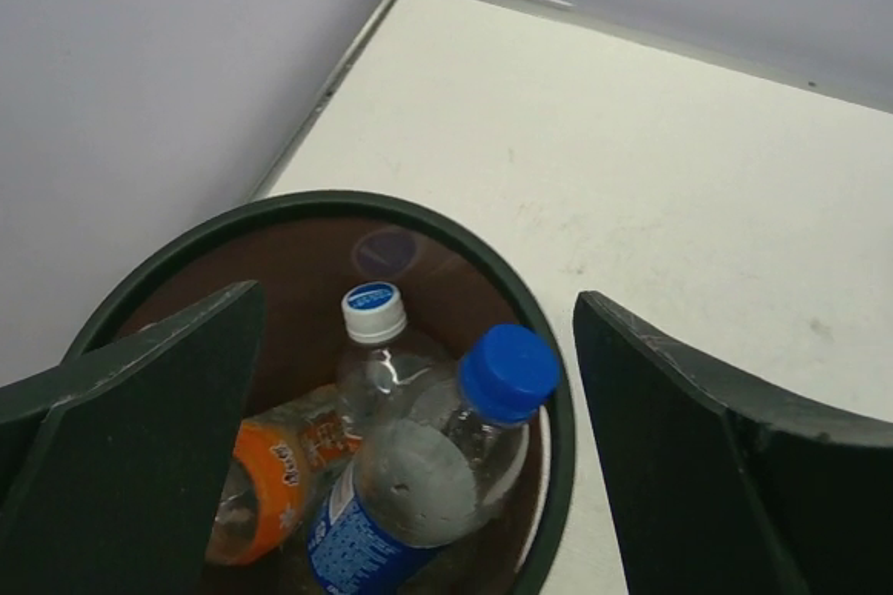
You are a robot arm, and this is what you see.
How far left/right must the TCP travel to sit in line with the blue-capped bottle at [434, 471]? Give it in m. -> Right: 0.004 m
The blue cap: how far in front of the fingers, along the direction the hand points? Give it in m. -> 0.009 m
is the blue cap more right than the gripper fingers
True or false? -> True
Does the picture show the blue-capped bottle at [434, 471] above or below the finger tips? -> Below
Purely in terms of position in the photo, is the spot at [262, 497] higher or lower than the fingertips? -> Lower
